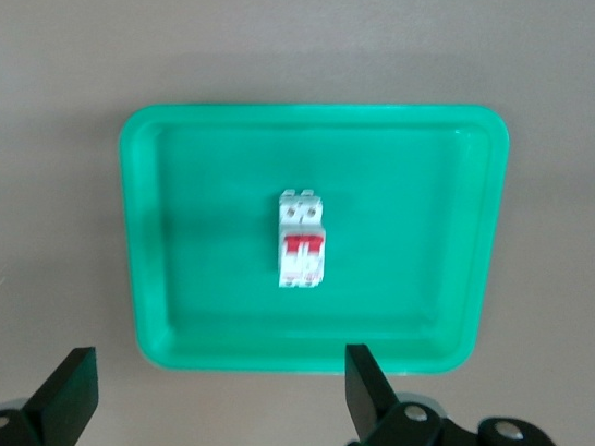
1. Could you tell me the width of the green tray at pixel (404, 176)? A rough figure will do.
~33 cm
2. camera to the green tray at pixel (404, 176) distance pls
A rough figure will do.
~39 cm
